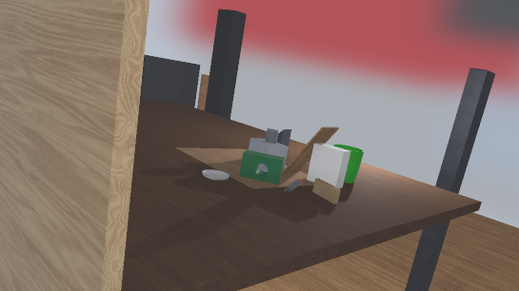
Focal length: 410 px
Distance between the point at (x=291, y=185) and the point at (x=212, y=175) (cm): 18
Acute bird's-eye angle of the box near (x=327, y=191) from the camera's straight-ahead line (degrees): 30
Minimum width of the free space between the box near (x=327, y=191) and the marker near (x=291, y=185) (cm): 4
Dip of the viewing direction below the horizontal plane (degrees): 10
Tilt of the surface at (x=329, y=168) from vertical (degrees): 0
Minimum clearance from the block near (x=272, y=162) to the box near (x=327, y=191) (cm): 8
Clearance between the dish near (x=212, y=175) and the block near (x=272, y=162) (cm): 4
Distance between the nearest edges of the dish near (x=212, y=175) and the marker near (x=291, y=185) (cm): 13
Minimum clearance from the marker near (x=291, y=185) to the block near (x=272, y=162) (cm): 3
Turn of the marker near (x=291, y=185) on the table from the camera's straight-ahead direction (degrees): 21
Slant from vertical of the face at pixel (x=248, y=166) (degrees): 0
